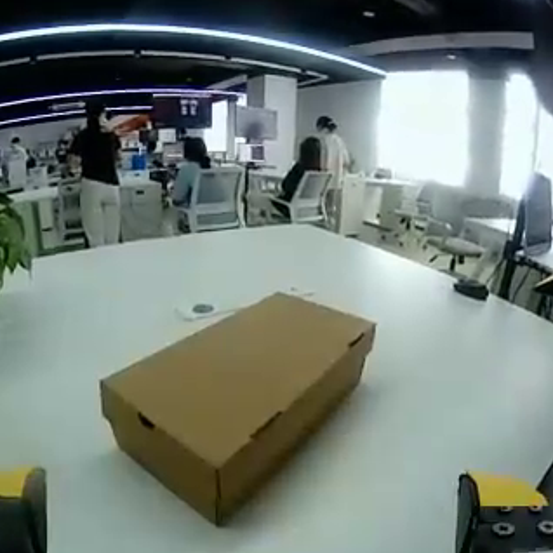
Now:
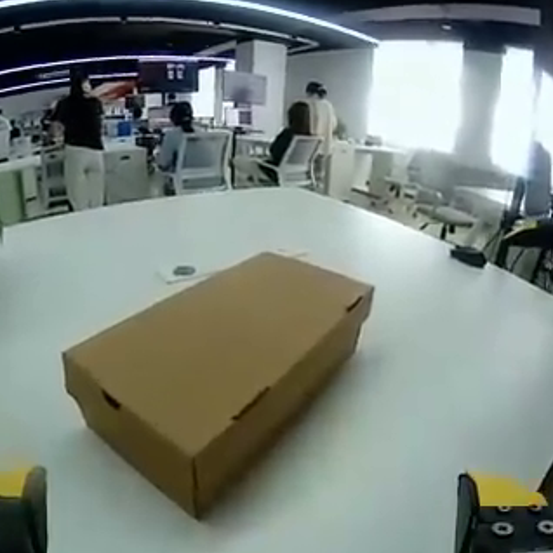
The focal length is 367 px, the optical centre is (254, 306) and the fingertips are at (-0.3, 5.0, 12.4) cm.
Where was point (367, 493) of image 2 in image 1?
[370, 507]
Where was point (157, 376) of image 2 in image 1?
[185, 402]
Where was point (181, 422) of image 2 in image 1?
[206, 438]
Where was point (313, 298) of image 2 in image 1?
[319, 335]
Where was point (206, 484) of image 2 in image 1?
[227, 494]
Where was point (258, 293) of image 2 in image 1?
[269, 330]
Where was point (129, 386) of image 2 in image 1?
[161, 409]
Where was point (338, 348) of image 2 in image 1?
[343, 380]
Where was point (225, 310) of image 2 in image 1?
[241, 345]
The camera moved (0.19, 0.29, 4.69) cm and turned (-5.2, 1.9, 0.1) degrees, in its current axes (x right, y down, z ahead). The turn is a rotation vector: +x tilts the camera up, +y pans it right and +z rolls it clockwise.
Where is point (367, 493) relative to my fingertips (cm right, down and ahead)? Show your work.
Same point in image 1: (370, 507)
Lens distortion: too large to triangulate
Depth ≈ 27.4 cm
Right of the camera ≈ 9.7 cm
Down from the camera ≈ 16.0 cm
From the fingertips = (right, down, depth) - fingertips = (9.7, 16.0, 27.4) - (-0.3, 5.0, 12.4) = (10.0, 11.0, 15.0) cm
If I closed now, would that point be between the fingertips? no
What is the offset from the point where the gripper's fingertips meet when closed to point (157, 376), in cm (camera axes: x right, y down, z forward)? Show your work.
Same point in image 1: (185, 402)
Lens distortion: small
Without the rotation = (185, 402) rotated by (5.2, -1.9, -0.1) degrees = (174, 368)
Disparity in x = 174 - 157 = 17 px
Pixels from centre = 174 - 254 = -80 px
Depth = (focal length · move right - pixels from centre · move ahead) / disparity = (367 · 0.19 - (-80) · 4.69) / 17 = (69.73 - (-375.2)) / 17 = 444.93 / 17 = 26.2 cm
Right of the camera ≈ -7.2 cm
Down from the camera ≈ 5.2 cm
From the fingertips = (right, down, depth) - fingertips = (-7.2, 5.2, 26.2) - (-0.3, 5.0, 12.4) = (-6.9, 0.2, 13.8) cm
If I closed now, would that point be between the fingertips? no
